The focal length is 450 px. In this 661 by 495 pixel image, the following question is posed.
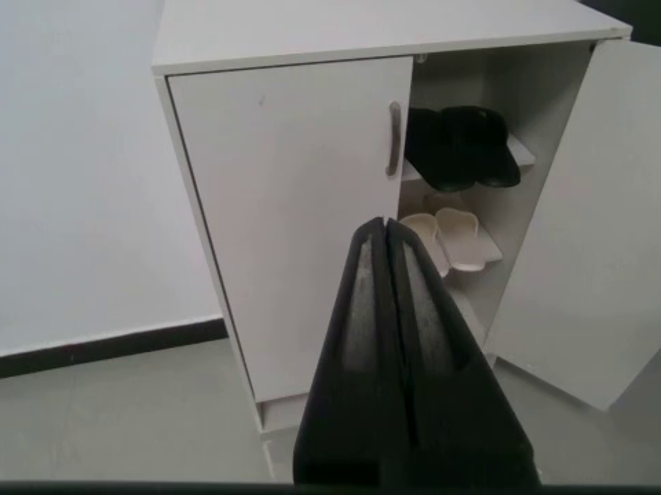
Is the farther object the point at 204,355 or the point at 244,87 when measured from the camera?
the point at 204,355

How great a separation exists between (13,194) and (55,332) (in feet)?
1.141

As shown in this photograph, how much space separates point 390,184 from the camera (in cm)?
53.8

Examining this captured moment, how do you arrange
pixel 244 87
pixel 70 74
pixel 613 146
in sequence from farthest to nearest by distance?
1. pixel 70 74
2. pixel 613 146
3. pixel 244 87

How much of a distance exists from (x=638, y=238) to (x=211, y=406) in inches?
32.86

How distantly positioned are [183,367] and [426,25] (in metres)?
0.865

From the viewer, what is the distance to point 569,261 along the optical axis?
0.653 meters

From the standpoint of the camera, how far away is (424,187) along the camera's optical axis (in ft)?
2.853

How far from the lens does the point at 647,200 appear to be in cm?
54.2

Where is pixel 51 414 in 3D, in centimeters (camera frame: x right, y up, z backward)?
(-57.6, -34.6, -95.0)

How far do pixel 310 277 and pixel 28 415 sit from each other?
749 mm

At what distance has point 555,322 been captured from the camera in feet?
2.394

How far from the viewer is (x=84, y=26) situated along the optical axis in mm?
603

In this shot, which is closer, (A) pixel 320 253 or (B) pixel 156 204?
(A) pixel 320 253

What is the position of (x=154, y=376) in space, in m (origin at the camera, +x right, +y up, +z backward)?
(-0.387, -0.284, -1.009)

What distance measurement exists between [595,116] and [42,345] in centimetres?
109.1

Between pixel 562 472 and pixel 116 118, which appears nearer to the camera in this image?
pixel 116 118

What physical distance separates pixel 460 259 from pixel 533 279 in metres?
0.119

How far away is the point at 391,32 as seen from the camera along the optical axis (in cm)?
43.7

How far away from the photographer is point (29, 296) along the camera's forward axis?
88.4 cm

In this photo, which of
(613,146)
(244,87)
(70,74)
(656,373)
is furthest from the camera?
(656,373)

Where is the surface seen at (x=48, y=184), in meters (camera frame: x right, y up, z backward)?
(-0.448, 0.100, -0.738)

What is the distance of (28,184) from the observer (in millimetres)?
731
